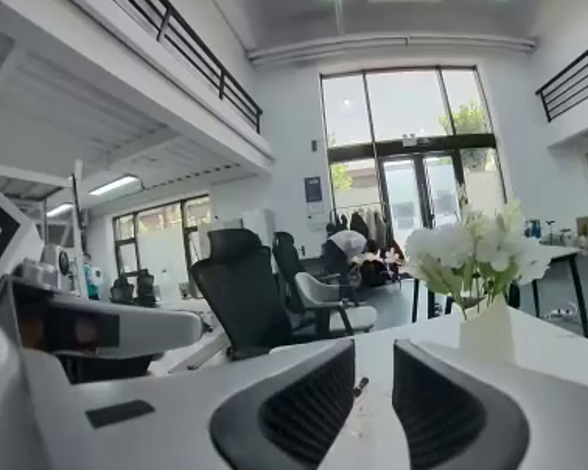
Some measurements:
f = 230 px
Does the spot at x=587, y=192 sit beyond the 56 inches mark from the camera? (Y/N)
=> Y.
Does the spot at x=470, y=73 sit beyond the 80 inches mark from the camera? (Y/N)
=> Y.
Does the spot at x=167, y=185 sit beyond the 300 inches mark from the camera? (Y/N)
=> N.
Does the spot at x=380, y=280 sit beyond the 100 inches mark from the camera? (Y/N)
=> Y.
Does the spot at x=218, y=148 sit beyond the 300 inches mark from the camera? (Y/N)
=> N.
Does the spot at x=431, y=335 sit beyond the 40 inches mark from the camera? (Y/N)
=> N.
